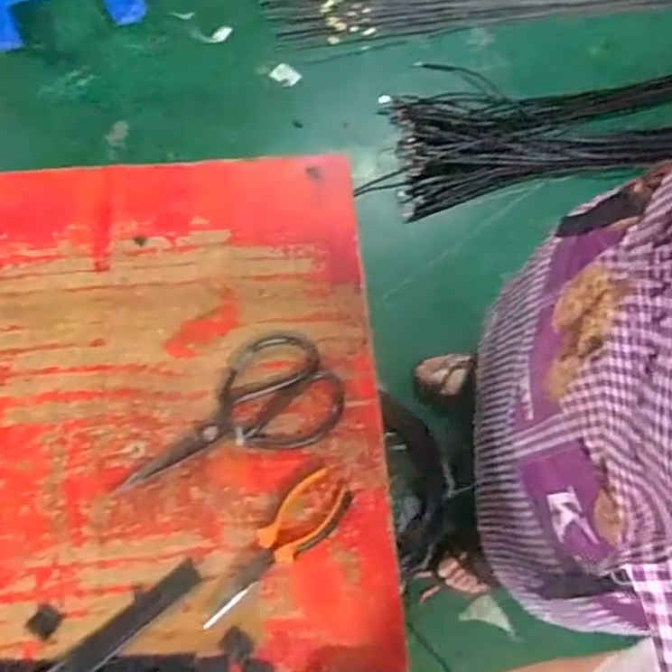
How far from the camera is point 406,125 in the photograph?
5.529 ft

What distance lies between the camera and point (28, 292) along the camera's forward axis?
27.63 inches

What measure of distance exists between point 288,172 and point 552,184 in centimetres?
104.3

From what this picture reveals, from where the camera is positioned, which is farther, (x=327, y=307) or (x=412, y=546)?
(x=412, y=546)

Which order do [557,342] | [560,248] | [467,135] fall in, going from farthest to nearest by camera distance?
[467,135] → [560,248] → [557,342]

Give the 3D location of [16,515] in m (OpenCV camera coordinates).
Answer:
(-0.289, 0.162, 0.631)

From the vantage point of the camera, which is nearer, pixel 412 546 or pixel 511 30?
pixel 412 546

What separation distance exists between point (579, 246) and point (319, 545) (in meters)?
0.351

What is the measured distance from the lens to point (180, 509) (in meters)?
0.631

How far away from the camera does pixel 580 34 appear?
1.821 m

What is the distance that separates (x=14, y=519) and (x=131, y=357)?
179 millimetres

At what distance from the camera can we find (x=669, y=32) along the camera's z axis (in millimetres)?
1815

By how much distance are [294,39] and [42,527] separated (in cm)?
148.6

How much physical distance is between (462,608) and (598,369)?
893 mm

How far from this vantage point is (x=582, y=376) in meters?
0.514

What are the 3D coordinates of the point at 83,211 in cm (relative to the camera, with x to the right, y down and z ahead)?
(-26.8, -13.2, 74.0)

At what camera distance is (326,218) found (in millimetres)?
750

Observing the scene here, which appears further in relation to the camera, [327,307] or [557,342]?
[327,307]

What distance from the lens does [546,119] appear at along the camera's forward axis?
66.84 inches

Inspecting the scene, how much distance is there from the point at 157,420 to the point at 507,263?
1.119 meters

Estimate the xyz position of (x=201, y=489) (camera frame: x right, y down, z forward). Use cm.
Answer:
(-12.3, 14.0, 63.8)

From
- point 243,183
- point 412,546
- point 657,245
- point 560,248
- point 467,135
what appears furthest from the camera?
point 467,135

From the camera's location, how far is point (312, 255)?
2.398 ft
